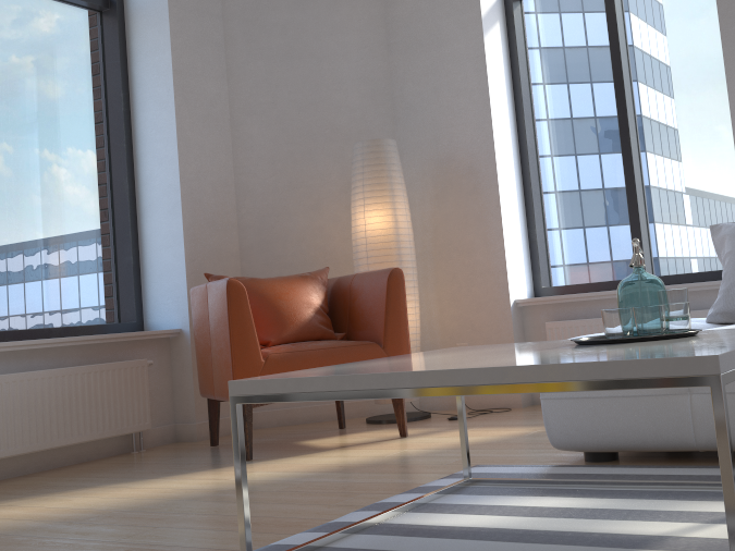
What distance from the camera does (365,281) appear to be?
4738mm

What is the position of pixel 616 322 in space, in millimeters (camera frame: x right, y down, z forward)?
(612, 116, 2369)

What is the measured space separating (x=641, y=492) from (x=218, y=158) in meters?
3.49

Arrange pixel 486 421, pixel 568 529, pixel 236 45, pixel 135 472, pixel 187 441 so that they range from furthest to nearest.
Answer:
pixel 236 45
pixel 187 441
pixel 486 421
pixel 135 472
pixel 568 529

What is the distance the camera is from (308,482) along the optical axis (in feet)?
11.4

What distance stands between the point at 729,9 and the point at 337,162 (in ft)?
7.64

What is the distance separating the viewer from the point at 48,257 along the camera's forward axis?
5050 millimetres

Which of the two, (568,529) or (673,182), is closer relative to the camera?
(568,529)

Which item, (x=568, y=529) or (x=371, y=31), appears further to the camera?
(x=371, y=31)

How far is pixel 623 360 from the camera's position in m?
1.71

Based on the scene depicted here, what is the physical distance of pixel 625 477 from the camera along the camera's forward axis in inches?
117

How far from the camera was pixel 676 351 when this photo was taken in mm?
1831

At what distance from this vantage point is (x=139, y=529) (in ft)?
9.56

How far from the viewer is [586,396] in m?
3.26

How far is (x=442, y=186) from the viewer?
5662 millimetres

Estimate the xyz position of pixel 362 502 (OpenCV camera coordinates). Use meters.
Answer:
(-0.02, 0.70, 3.02)

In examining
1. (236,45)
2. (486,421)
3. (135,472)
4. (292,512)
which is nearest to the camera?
(292,512)

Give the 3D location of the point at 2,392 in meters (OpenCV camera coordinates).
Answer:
(-1.59, 0.51, 4.27)

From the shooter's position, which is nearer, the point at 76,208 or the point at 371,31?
the point at 76,208

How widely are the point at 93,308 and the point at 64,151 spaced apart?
858 mm

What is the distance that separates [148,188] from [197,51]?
84 cm

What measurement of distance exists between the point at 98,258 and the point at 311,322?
4.68ft

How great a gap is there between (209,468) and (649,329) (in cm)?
229
